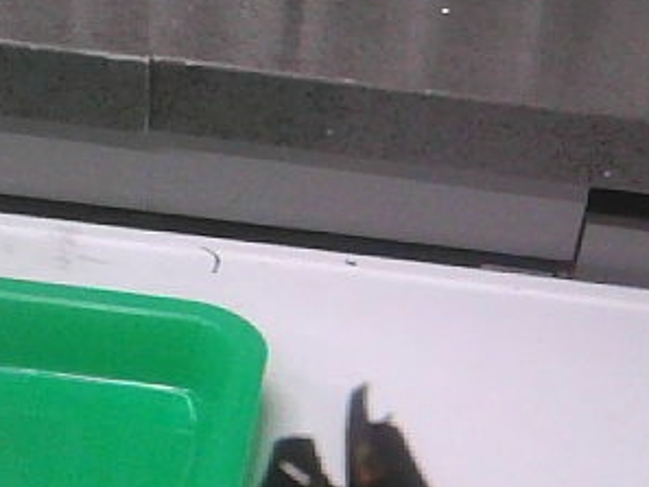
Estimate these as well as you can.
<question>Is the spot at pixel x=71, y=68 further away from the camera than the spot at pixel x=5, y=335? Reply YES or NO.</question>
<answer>YES</answer>
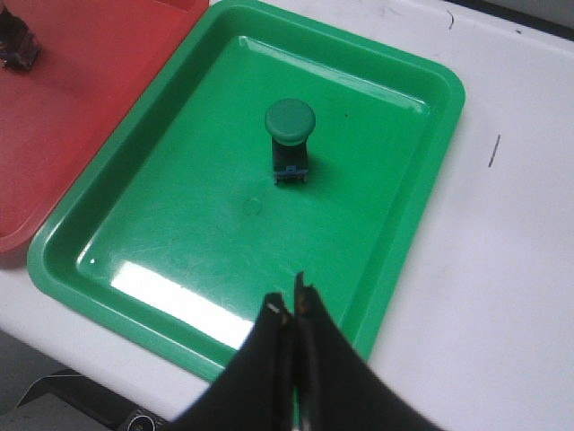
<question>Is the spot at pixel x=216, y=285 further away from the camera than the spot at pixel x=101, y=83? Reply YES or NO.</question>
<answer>NO</answer>
